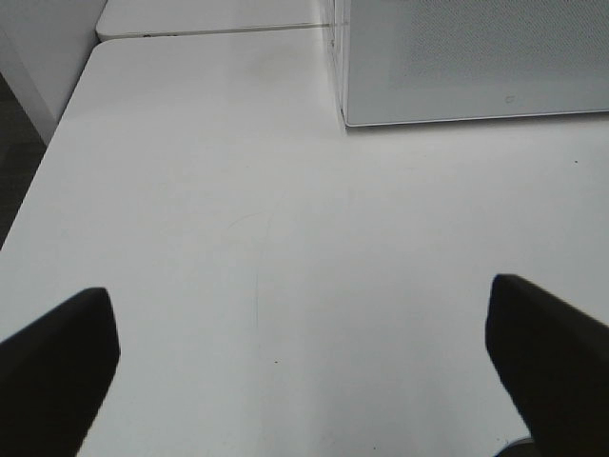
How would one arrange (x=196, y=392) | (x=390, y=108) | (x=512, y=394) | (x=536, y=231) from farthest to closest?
(x=390, y=108), (x=536, y=231), (x=196, y=392), (x=512, y=394)

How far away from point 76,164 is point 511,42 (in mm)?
474

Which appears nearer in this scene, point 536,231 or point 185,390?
point 185,390

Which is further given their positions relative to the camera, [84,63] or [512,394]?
[84,63]

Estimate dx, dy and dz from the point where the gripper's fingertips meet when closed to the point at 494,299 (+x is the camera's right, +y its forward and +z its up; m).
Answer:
(0.048, -0.002, 0.009)

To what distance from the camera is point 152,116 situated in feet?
1.910

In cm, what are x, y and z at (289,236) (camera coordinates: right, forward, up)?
(-1.3, 45.4, -2.8)

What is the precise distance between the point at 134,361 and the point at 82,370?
0.304 metres

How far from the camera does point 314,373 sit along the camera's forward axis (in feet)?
1.207

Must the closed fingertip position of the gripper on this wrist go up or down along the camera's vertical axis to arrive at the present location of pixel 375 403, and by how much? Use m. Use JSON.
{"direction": "down", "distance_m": 0.114}

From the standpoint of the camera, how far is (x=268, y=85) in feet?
2.008

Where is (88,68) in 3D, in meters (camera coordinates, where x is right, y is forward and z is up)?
(-0.298, 0.657, 0.193)

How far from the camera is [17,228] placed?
1.569 ft

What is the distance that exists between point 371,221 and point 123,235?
0.245 m

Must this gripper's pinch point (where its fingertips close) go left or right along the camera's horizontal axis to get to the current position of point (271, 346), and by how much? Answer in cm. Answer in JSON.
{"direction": "left", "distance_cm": 2.5}

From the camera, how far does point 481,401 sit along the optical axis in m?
0.348

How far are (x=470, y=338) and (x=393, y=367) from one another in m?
0.068

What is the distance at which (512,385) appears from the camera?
0.112 metres

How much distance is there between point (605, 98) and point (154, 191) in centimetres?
49.5

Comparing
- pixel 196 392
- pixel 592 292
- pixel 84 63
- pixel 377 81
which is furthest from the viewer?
pixel 84 63

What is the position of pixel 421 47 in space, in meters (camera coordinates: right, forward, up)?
(0.113, 0.451, 0.153)

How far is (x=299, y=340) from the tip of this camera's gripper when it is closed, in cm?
27.6

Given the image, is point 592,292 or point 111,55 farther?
point 111,55

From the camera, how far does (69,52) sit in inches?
24.64

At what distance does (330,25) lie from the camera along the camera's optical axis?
2.057ft

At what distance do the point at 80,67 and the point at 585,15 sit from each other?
61.0 cm

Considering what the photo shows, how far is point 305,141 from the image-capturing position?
21.23 inches
